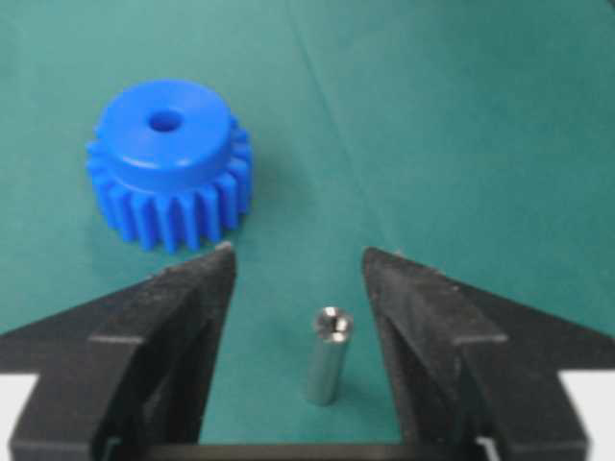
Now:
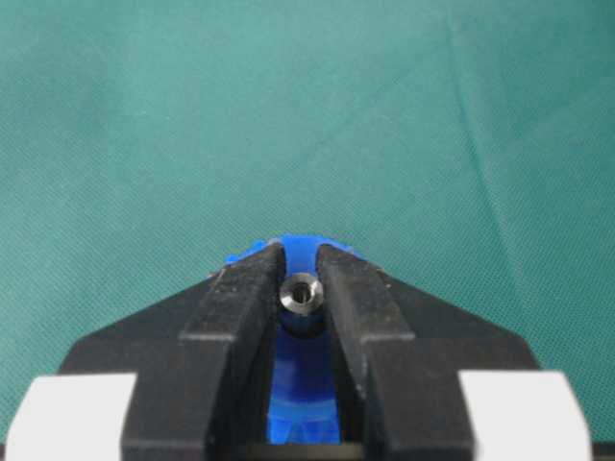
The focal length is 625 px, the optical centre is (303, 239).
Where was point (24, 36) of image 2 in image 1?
out of view
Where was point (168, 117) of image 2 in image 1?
[66, 57]
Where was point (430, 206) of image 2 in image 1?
[272, 94]
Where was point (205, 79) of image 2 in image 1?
[94, 32]
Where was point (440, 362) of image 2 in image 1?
on the gripper
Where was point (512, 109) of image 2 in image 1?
[335, 29]
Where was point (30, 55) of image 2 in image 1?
out of view
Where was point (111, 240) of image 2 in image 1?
[25, 135]
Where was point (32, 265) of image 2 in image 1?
out of view
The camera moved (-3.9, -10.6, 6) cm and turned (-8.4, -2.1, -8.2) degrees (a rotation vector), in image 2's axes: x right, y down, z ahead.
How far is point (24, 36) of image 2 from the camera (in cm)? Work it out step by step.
Same point in image 1: out of view, so can't triangulate
Estimated depth ≈ 25.4 cm
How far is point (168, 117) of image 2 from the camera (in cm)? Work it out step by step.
Same point in image 1: (66, 57)
Lens distortion: small
With the camera's turn undone = (66, 57) rotated by (8.4, 2.1, 8.2) degrees = (115, -77)
Shift in y = -77 − 117 = -194 px
Pixels from centre = -77 − 239 = -316 px
Depth = (focal length × move down − pixels from centre × move ahead) / shift = (625 × (-10.6) − (-316) × 6) / (-194) = (-6625 − (-1896)) / (-194) = -4729 / (-194) = 24.4 cm
